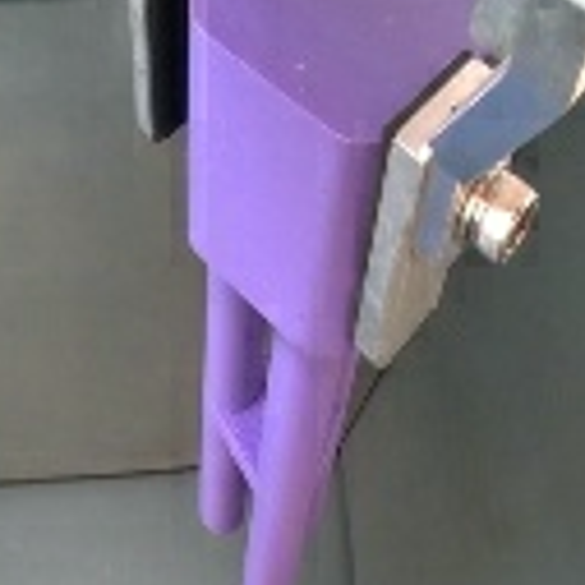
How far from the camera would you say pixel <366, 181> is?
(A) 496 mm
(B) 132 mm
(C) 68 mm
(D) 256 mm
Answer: (B)
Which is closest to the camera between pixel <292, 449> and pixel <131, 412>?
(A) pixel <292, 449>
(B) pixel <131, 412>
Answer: (A)
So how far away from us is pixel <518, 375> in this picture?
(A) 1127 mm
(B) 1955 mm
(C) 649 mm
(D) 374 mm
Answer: (D)
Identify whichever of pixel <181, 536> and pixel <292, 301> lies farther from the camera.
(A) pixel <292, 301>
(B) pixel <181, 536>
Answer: (B)
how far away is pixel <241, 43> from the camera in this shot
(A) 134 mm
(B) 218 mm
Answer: (A)
